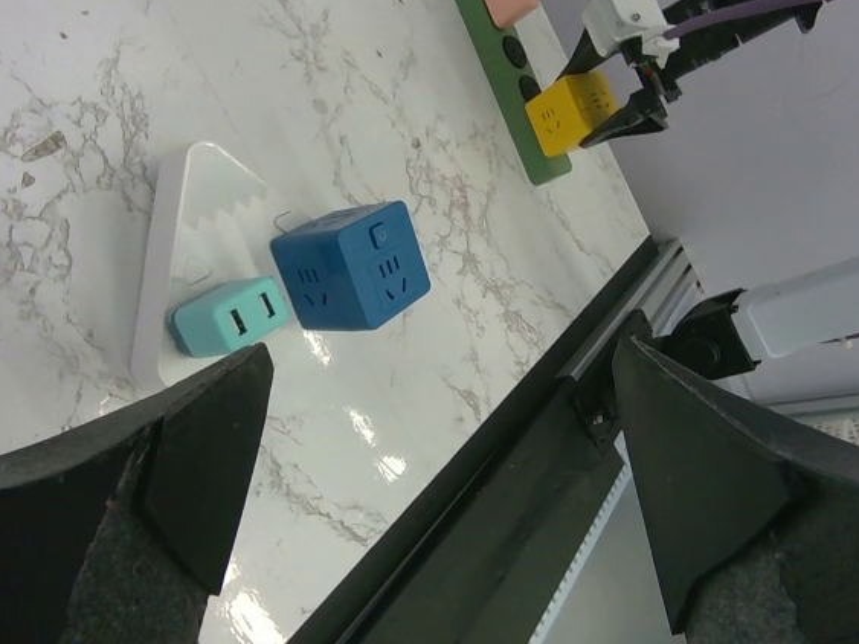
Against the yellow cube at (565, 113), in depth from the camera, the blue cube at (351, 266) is closer.
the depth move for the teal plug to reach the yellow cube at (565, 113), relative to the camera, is farther
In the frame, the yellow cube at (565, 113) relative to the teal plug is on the right.
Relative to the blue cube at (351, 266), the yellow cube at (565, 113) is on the right in the image.
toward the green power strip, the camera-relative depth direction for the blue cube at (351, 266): farther
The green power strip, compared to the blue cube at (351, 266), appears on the right side in the image.
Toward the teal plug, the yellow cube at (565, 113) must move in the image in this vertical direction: down.
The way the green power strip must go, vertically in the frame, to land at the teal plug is down.
